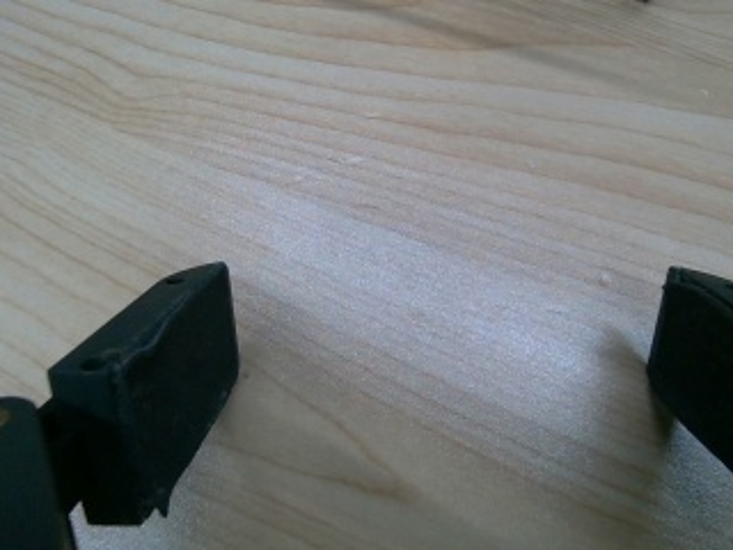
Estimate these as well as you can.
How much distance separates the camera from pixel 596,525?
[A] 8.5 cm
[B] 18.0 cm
[A]

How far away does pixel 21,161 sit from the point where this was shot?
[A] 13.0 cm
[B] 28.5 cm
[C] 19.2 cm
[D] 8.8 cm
[A]

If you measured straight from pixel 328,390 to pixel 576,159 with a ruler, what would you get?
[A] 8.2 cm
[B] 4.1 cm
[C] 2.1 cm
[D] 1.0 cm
[A]

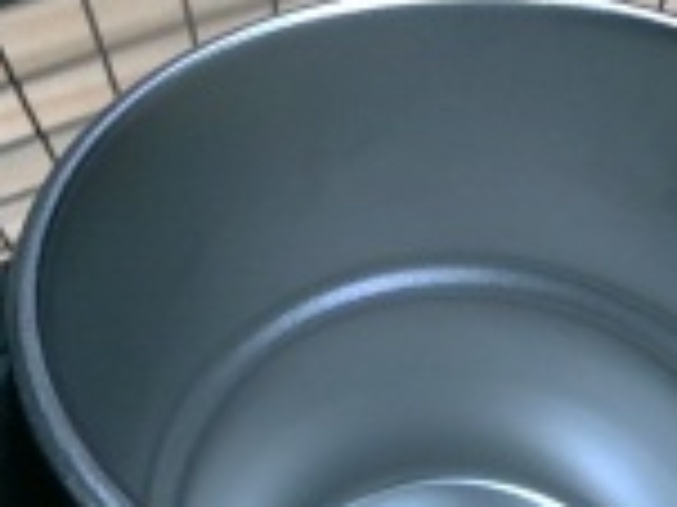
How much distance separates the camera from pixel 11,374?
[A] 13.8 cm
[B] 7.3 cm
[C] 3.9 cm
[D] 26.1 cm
[B]

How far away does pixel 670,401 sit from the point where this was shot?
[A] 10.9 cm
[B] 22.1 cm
[A]

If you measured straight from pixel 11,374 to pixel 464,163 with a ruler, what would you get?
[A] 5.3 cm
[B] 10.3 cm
[A]

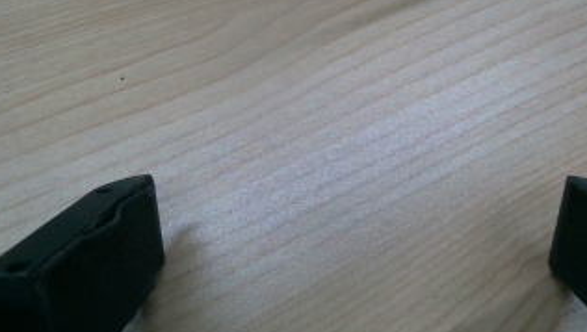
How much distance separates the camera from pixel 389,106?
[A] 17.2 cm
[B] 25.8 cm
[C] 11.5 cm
[C]

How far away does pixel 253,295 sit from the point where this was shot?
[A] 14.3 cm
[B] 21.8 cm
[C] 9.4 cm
[C]

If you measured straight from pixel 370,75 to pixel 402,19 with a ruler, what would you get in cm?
2.6 cm

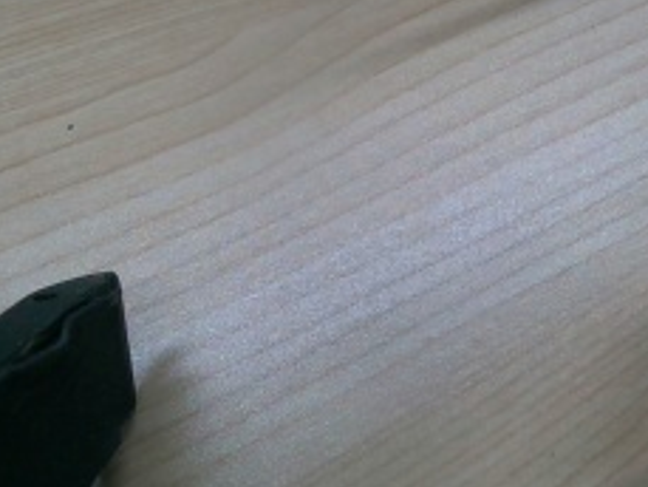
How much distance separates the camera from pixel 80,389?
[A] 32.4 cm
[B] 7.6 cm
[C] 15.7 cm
[B]

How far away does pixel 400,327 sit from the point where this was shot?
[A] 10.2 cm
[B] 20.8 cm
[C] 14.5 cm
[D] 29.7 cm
[A]

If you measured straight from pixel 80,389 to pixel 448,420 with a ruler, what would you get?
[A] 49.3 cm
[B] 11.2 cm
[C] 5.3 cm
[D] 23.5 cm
[C]

